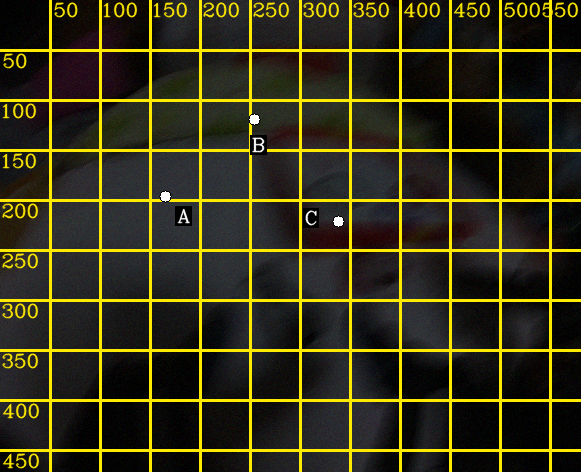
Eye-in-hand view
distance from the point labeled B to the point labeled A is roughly 24.2 cm
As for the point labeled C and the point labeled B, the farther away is the point labeled B.
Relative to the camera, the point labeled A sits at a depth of 23.6 cm.
